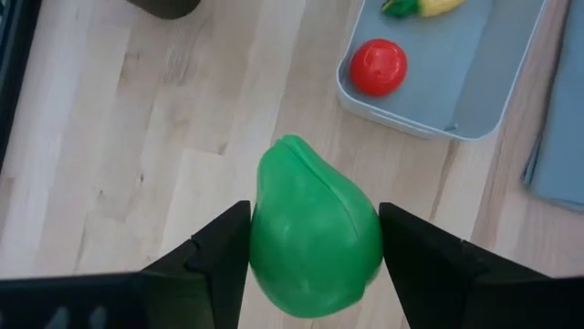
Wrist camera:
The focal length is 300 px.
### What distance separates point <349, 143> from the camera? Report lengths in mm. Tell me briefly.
Seen from the camera, point <349, 143> lies at a depth of 318 mm.

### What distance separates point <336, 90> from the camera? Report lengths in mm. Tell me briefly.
Seen from the camera, point <336, 90> lies at a depth of 320 mm.

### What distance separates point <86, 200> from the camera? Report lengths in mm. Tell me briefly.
Seen from the camera, point <86, 200> lies at a depth of 334 mm.

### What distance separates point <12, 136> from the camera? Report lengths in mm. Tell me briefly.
Seen from the camera, point <12, 136> lies at a depth of 340 mm.

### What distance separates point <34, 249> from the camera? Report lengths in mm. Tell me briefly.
Seen from the camera, point <34, 249> lies at a depth of 336 mm.

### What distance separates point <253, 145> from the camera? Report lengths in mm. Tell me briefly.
Seen from the camera, point <253, 145> lies at a depth of 325 mm.

